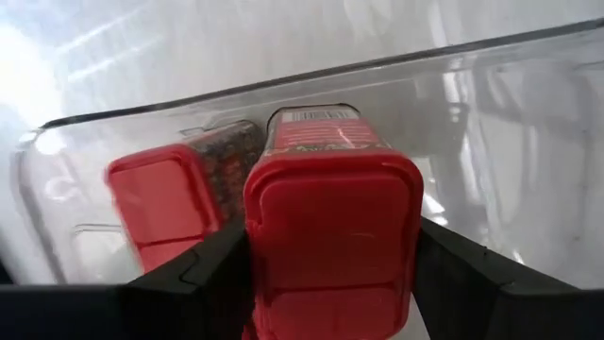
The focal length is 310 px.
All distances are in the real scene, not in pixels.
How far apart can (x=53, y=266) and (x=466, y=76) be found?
376 millimetres

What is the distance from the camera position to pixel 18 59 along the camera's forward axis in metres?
0.23

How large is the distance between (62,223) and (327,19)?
27.8 cm

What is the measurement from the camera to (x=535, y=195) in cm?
17.6

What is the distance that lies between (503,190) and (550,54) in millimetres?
75

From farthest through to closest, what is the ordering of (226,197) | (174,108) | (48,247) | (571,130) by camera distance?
(48,247), (174,108), (571,130), (226,197)

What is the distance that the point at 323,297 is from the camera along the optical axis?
90 mm

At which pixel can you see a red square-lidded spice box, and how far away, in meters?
(330, 217), 0.082 meters

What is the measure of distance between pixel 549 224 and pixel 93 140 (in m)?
0.32

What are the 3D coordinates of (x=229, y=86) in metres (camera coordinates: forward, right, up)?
(0.197, -0.048, 0.056)

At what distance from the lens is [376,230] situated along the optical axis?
0.275 ft

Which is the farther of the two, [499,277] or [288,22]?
[288,22]

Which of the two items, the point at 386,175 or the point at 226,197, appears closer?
the point at 386,175

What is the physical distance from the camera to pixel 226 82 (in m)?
0.20

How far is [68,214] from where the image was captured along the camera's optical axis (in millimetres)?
262

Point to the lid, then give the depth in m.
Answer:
(260, 227), 0.083 m

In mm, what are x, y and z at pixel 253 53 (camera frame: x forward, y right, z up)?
(187, -31, 73)

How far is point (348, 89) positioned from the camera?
181 millimetres

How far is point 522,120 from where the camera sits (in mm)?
166
